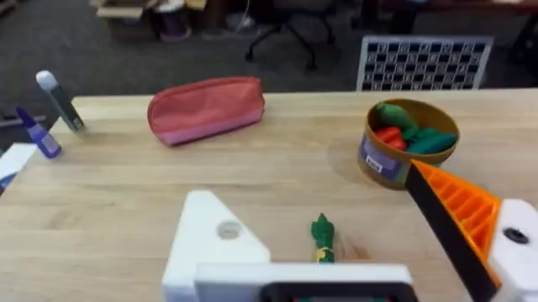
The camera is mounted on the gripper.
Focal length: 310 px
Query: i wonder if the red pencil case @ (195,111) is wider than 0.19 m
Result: No.
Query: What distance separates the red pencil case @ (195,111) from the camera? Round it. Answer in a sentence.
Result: That's 0.61 m.
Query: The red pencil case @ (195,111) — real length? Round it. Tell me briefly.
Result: 0.23 m end to end.
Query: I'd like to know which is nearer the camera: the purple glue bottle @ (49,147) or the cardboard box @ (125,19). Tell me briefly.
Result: Going with the purple glue bottle.
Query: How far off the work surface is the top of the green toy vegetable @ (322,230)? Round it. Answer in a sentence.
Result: It reaches 0.02 m.
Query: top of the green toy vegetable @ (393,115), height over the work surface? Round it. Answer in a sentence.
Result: Its top is 0.10 m up.
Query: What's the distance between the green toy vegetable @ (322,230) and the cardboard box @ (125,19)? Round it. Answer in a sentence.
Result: That's roughly 3.20 m.
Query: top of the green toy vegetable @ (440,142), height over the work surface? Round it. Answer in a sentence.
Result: Its top is 0.10 m up.
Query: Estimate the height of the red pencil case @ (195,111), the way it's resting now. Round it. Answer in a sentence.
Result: It's 0.09 m tall.
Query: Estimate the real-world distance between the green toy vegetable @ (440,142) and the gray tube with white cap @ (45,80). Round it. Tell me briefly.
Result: Around 0.70 m, point to point.
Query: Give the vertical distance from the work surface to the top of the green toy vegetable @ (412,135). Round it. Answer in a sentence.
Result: It reaches 0.09 m.
